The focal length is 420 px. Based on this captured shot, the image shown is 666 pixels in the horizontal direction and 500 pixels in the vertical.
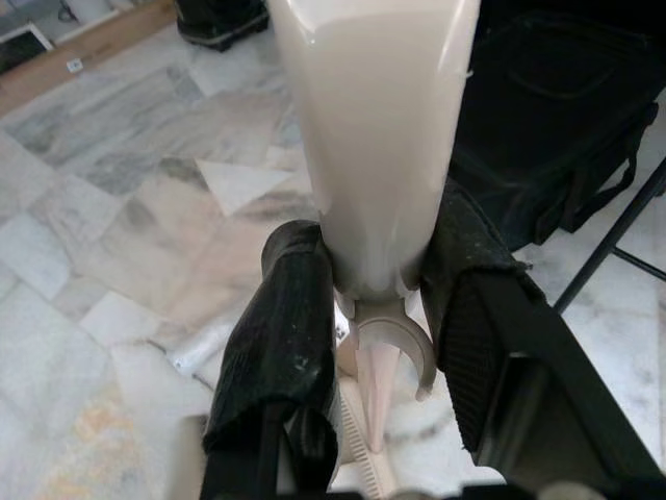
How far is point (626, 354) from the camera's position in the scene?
75.6cm

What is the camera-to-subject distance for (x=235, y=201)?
3.613ft

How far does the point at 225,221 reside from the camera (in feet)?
3.509

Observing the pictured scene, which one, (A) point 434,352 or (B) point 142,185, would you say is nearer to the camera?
(A) point 434,352

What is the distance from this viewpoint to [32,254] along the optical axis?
111.3 cm

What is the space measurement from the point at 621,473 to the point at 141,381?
0.948 m

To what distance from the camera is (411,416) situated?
0.744 metres

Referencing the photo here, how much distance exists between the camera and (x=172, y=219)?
110.4cm

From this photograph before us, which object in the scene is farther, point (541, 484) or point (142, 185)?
point (142, 185)

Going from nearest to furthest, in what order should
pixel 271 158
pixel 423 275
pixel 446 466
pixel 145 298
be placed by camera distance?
pixel 423 275 → pixel 446 466 → pixel 145 298 → pixel 271 158

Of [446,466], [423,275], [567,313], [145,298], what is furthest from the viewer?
[145,298]

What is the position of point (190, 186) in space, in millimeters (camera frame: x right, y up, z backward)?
(-395, 162, -1160)

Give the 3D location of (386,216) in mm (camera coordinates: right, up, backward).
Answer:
(8, 5, -67)

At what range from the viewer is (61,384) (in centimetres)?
89.4

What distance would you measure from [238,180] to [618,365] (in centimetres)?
94.4

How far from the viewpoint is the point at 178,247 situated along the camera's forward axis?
3.429 feet

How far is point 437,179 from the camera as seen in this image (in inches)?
2.60

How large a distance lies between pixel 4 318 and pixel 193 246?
47.8cm

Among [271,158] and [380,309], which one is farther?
[271,158]

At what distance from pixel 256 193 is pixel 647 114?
0.871 m

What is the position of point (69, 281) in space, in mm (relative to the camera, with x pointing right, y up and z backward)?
(-657, -89, -1040)

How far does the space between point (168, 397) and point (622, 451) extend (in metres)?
0.900

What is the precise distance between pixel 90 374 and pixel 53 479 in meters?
0.194
